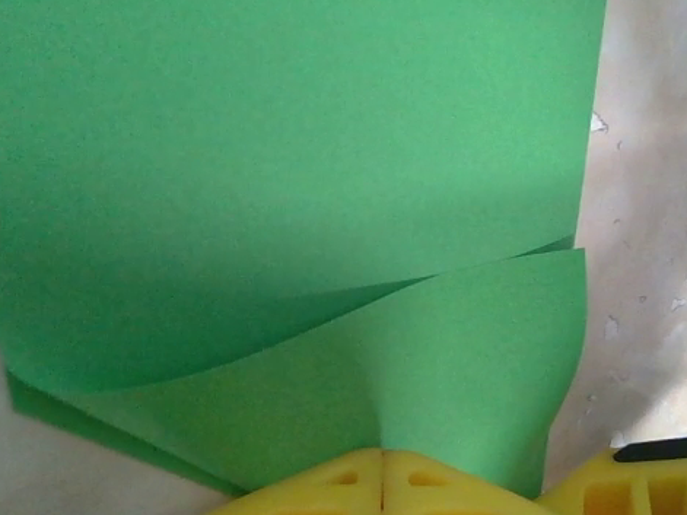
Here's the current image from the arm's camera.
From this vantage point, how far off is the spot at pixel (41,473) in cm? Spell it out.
six centimetres

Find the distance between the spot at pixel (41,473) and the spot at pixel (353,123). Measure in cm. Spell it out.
six centimetres

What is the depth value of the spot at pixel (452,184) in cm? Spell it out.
nine centimetres

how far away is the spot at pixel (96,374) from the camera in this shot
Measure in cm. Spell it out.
six centimetres

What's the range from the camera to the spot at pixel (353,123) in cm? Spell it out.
eight centimetres

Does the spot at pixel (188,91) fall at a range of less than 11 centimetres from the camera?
yes

